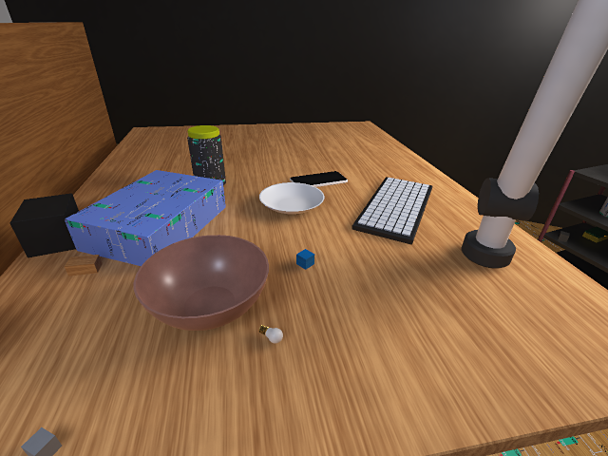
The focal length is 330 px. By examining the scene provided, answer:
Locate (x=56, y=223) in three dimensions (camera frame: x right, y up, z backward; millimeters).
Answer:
(-452, 8, -609)

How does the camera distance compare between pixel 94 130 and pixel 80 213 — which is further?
pixel 94 130

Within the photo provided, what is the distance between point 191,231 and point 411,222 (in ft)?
1.537

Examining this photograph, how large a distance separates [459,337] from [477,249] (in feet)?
0.677

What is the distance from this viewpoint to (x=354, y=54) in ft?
8.396

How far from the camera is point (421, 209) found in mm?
789

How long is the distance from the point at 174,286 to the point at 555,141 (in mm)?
620

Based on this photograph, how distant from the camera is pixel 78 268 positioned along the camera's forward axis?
1.887ft

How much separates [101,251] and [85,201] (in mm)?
271

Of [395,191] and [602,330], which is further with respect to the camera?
[395,191]

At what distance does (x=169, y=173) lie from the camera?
79.4cm

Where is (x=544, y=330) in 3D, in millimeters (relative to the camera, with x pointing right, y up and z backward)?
(361, -153, -499)

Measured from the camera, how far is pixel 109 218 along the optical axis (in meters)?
0.608

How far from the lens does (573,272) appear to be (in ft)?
2.035

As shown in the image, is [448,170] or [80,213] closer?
[80,213]

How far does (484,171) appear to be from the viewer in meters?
2.595

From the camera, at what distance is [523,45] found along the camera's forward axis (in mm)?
2147
